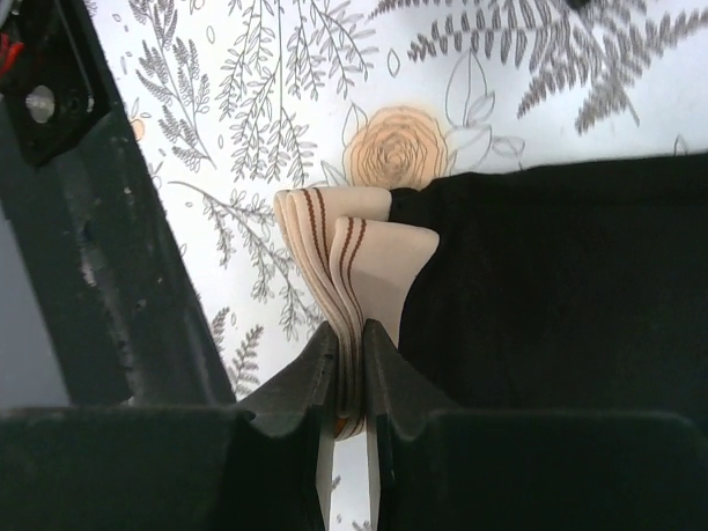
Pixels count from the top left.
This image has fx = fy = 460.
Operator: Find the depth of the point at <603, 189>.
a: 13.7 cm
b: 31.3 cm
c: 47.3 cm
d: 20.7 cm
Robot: a
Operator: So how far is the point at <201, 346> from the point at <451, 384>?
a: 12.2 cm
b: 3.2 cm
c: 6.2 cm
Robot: a
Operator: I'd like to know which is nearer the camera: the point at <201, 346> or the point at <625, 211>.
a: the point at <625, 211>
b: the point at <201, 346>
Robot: a
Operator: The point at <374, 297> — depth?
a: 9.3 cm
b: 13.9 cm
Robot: b
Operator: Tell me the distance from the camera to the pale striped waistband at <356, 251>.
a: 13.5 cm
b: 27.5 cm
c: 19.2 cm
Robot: a
